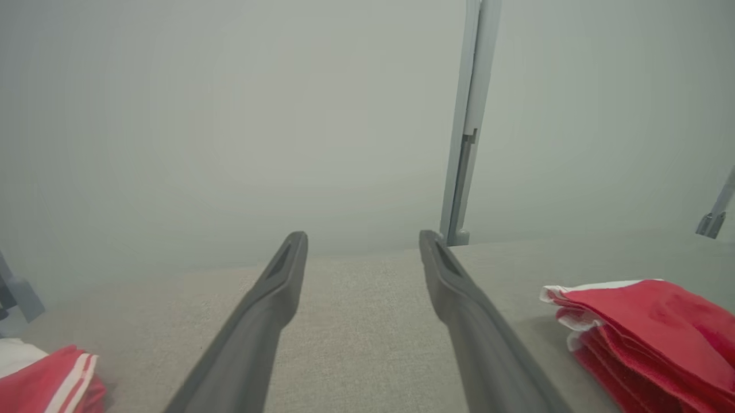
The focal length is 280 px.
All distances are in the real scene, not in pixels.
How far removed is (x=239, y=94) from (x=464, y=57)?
45.9 centimetres

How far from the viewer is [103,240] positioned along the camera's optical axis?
570 millimetres

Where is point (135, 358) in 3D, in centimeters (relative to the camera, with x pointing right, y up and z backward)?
(-20.6, -12.4, -24.1)

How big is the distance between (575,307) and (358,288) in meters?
0.210

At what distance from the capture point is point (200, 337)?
26.4 centimetres

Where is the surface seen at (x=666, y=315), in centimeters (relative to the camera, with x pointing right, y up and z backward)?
(23.7, -7.7, -21.0)

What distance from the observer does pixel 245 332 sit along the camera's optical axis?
0.064 m

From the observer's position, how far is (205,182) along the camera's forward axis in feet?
1.876

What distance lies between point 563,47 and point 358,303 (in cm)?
71.9

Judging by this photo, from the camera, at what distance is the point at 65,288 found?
1.943 ft

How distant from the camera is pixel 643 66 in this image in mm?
659

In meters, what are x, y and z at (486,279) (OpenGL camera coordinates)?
(0.147, -0.075, -0.345)

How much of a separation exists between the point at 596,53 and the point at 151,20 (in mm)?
910

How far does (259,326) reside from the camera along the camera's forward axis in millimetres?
66

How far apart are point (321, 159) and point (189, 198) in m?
0.286

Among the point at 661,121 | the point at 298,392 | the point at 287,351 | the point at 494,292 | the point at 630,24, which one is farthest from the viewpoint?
the point at 661,121

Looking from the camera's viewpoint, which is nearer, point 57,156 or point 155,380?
point 155,380

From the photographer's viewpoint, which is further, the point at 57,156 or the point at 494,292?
the point at 57,156

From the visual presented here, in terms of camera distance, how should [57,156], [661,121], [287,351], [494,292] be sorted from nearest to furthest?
[287,351] → [494,292] → [57,156] → [661,121]

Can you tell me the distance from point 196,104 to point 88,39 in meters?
0.186

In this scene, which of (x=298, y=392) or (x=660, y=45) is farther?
(x=660, y=45)

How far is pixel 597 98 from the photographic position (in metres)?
0.673

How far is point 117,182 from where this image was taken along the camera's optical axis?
0.534m
